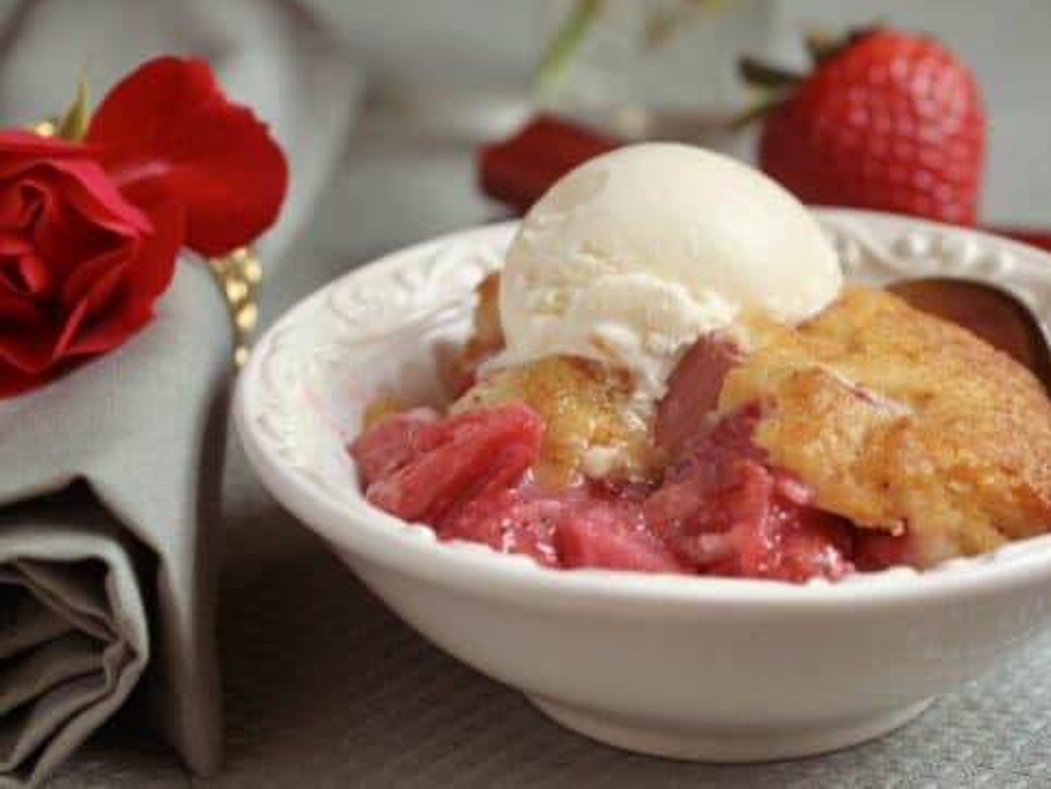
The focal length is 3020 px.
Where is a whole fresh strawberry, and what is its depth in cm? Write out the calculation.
Position in the image: (877, 127)
Endpoints: (744, 75), (984, 147)
Apparent size = √((984 − 744)² + (147 − 75)²) = 251 px
Real size ≈ 5.1 cm
Depth = focal length × real size / apparent size = 3020 × 5.1 / 251 = 61.4 cm
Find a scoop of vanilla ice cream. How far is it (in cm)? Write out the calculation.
Position in the image: (657, 258)
Endpoints: (500, 288), (818, 227)
Apparent size = √((818 − 500)² + (288 − 227)²) = 324 px
Real size ≈ 5.3 cm
Depth = focal length × real size / apparent size = 3020 × 5.3 / 324 = 49.4 cm
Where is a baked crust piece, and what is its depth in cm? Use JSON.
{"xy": [912, 428], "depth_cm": 45.3}
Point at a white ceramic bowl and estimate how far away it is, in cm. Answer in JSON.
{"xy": [681, 620], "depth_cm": 41.6}
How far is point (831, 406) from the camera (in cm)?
45.5
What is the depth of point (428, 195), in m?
0.700
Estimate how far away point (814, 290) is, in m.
0.505
